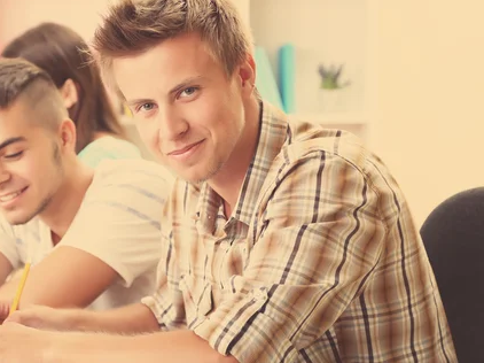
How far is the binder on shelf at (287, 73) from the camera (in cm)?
315.8
